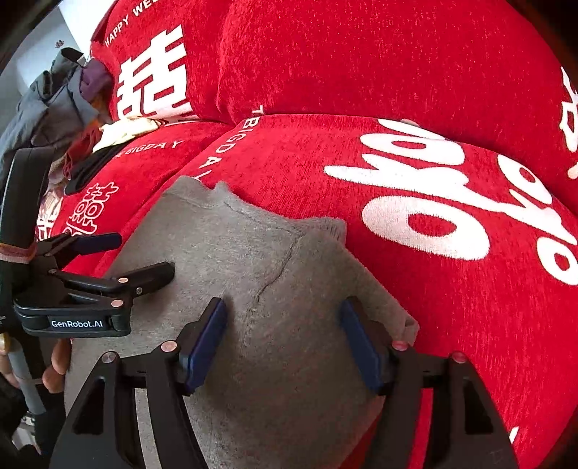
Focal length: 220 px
<question>Check: point (x=309, y=292) nearer than 0.2 meters to camera?
a: Yes
b: No</question>
<answer>a</answer>
<question>What's the depth to point (x=459, y=307)?
a: 0.017 meters
b: 0.059 meters
c: 0.113 meters
d: 0.031 meters</question>
<answer>c</answer>
<question>Tell me the distance from the viewpoint to point (x=325, y=221).
a: 0.062 meters
b: 0.206 meters
c: 0.093 meters
d: 0.138 meters</question>
<answer>d</answer>
<question>Can you tell me whether point (x=157, y=75) or point (x=319, y=264) is closer to the camera?
a: point (x=157, y=75)
b: point (x=319, y=264)</question>
<answer>b</answer>
<question>Please report the distance between the lens and point (x=459, y=282).
a: 0.122 meters
b: 0.071 meters</question>
<answer>a</answer>
<question>How far away does point (x=99, y=327) sit from the point where this was shot?
a: 0.135 meters
b: 0.078 meters</question>
<answer>b</answer>
